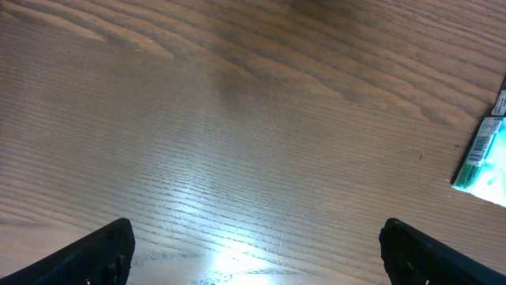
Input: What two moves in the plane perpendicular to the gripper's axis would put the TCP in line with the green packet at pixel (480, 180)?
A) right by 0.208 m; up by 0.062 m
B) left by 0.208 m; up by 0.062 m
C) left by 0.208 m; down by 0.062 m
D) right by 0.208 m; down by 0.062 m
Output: D
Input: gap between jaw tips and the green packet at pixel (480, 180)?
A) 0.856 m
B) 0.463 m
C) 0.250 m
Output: C
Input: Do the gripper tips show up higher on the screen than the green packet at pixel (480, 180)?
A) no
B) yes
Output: A
